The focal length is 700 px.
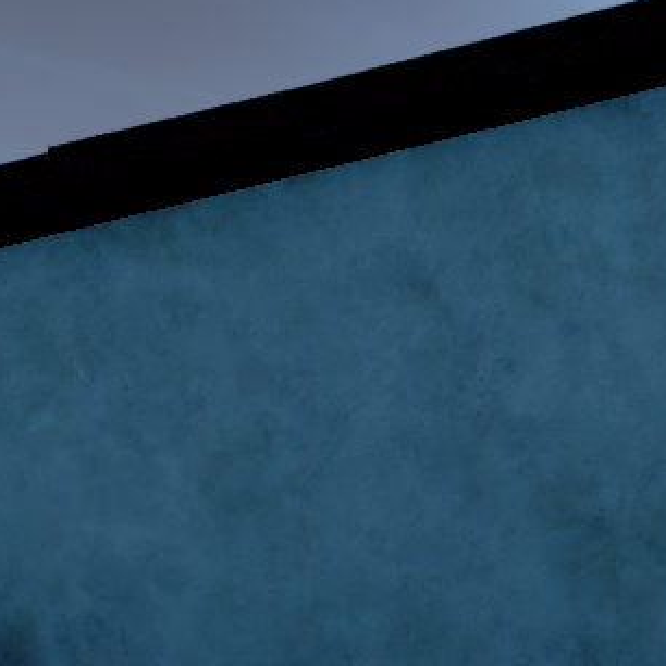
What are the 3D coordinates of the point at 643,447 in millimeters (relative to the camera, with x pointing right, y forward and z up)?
(1097, 2321, -403)

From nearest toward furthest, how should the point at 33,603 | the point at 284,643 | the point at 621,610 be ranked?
1. the point at 621,610
2. the point at 284,643
3. the point at 33,603

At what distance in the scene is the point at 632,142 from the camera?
2442mm

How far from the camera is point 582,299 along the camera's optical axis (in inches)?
95.3

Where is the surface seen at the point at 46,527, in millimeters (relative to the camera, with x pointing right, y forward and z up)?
(-1099, 2755, -772)

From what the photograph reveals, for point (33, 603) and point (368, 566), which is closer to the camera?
point (368, 566)

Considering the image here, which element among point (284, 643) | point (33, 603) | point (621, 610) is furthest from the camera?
point (33, 603)

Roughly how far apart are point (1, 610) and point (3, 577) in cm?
13

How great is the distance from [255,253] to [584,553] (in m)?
1.62

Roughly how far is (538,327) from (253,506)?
48.7 inches

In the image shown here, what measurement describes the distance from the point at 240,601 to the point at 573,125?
2.11 m

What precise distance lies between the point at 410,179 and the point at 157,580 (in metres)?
1.77

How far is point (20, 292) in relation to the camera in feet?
9.40

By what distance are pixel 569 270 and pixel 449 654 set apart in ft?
4.76

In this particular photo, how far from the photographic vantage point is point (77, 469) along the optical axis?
2751 mm

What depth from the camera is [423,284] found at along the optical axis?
2543 millimetres

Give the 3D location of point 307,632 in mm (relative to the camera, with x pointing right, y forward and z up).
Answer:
(-91, 2501, -1128)

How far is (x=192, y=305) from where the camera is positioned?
2.72 metres

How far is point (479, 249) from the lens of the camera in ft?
8.25

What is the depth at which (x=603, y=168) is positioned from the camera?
2452mm

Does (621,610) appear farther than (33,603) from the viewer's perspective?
No

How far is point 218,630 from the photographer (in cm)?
257
